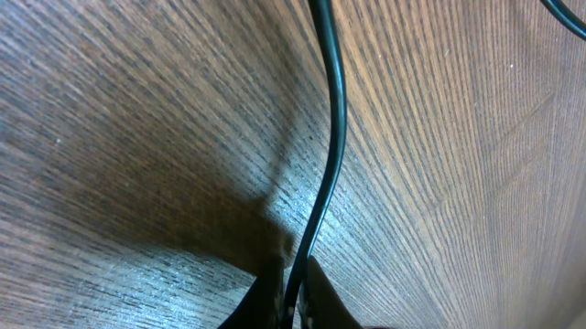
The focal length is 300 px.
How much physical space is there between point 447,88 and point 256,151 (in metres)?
0.070

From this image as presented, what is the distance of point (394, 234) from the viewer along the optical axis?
12.6 centimetres

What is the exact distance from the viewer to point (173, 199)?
6.9 centimetres

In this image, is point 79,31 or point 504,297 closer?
point 79,31

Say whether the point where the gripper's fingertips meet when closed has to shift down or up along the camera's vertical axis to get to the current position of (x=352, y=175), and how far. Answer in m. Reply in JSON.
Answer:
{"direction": "up", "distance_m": 0.031}

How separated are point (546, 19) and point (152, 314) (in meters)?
0.168

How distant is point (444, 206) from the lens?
0.137 meters

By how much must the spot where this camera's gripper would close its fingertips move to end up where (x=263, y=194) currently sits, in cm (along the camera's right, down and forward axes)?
(-0.7, -2.6, -1.3)

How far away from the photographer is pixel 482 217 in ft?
0.539

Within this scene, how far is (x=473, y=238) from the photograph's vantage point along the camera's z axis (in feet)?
0.566

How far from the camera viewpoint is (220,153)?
7.0 centimetres

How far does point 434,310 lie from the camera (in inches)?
7.65

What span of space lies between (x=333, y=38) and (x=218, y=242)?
6.0 cm

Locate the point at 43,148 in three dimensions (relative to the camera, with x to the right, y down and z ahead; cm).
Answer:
(-4.5, -0.3, 5.3)

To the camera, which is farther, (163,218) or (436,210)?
(436,210)

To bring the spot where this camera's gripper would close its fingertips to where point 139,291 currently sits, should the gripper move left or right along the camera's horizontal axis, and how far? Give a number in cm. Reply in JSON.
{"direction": "left", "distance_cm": 3.9}

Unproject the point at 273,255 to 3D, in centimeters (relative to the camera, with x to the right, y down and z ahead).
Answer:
(-0.6, 2.9, 9.4)

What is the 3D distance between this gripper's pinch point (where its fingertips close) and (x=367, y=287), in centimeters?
5.7

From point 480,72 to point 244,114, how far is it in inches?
3.51

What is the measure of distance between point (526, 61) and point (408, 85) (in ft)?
0.215

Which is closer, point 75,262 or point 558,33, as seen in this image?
point 75,262

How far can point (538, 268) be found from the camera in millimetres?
291

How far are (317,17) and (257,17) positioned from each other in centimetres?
1.3

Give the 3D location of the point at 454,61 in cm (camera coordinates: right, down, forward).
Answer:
(5.3, -3.4, 9.7)

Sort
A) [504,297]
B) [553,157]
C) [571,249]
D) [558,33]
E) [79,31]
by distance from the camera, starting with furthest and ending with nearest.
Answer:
1. [571,249]
2. [504,297]
3. [553,157]
4. [558,33]
5. [79,31]

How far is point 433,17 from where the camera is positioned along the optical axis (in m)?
0.084

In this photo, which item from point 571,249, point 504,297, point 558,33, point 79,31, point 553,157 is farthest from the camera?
point 571,249
